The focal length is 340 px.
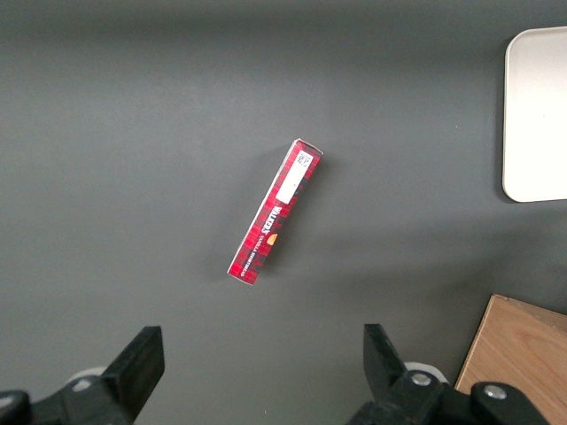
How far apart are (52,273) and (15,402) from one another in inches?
22.41

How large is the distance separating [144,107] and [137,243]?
0.706 feet

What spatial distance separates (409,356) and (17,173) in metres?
0.73

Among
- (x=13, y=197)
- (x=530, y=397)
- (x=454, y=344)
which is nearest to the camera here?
(x=530, y=397)

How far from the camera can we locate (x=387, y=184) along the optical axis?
1.806 ft

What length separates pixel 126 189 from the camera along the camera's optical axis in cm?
54.6

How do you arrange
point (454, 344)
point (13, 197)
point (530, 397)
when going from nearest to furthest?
point (530, 397)
point (13, 197)
point (454, 344)

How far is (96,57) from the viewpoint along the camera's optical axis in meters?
0.51

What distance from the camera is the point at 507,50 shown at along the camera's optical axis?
0.52 m

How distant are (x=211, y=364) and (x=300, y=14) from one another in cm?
58.5

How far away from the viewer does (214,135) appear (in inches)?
21.04

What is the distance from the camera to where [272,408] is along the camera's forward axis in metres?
0.61

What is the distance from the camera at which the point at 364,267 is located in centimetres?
57.2

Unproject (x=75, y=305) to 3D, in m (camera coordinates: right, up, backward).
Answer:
(-0.354, -0.149, -0.574)

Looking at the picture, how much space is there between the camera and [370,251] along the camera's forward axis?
567mm

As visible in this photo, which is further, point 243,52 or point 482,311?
point 482,311

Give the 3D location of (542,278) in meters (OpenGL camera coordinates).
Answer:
(0.438, -0.105, -0.583)

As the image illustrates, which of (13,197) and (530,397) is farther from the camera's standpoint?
(13,197)

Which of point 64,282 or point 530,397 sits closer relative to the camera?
point 530,397

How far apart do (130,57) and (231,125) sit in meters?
0.18

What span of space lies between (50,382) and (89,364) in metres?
0.07

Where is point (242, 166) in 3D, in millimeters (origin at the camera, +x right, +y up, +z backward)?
(-69, 81, -542)

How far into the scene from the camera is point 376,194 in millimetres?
552
